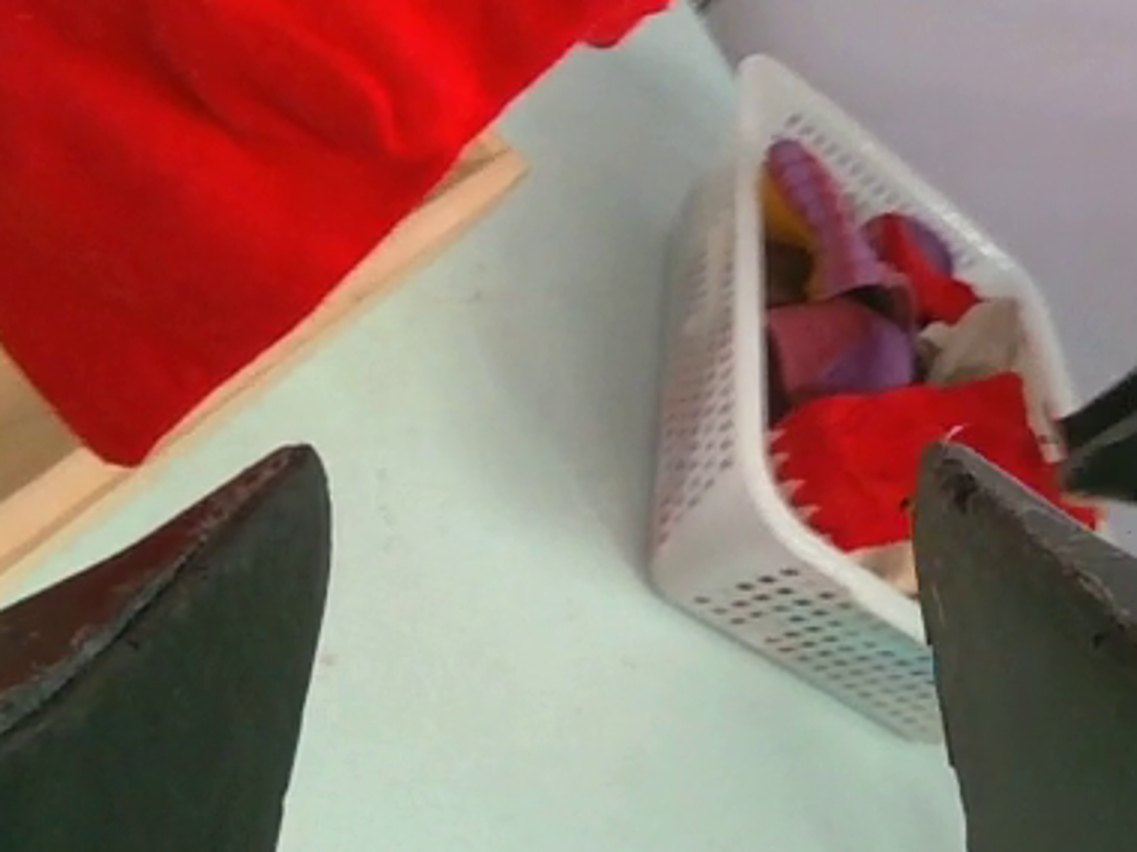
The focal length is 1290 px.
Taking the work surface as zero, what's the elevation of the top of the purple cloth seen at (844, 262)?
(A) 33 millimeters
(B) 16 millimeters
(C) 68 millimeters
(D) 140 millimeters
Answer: D
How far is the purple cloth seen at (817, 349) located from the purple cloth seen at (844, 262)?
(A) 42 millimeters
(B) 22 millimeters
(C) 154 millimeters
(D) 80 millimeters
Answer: A
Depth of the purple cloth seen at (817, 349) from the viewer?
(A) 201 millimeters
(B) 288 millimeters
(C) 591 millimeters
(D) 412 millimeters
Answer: C
